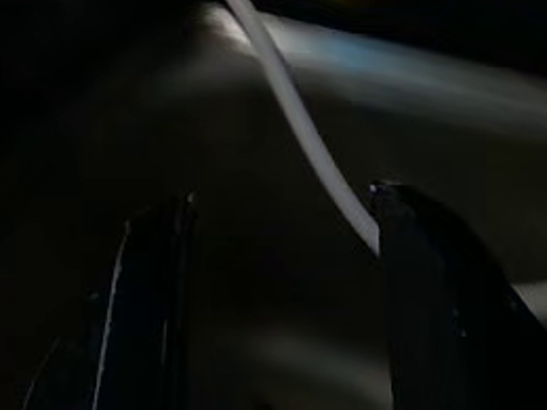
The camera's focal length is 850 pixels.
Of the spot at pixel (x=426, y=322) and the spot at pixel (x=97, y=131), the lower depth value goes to the spot at pixel (x=426, y=322).
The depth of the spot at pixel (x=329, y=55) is 43.9 centimeters.
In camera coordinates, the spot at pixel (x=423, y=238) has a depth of 9.6 centimeters.
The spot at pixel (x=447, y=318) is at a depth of 8.6 centimeters.
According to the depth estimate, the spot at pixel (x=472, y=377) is 7.9 centimeters from the camera.
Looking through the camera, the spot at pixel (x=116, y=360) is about 7.7 centimeters away.
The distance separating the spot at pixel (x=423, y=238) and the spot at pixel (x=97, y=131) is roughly 29.3 centimeters.
